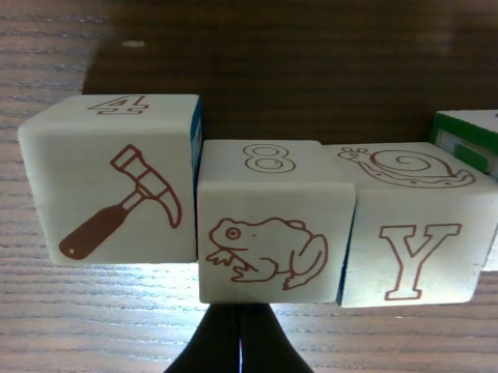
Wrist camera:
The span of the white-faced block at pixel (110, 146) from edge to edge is 3 cm.
